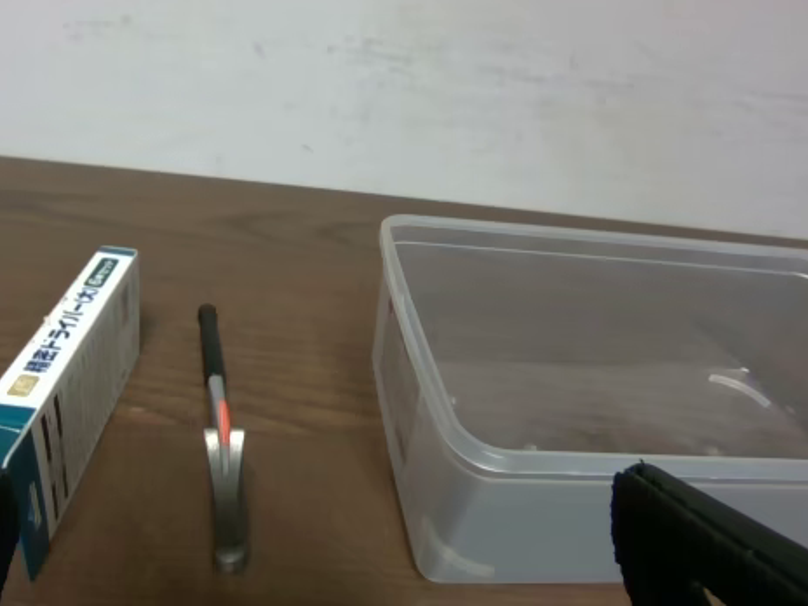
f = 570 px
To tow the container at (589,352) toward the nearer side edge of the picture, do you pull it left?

no

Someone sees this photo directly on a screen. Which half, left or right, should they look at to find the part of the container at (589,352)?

right

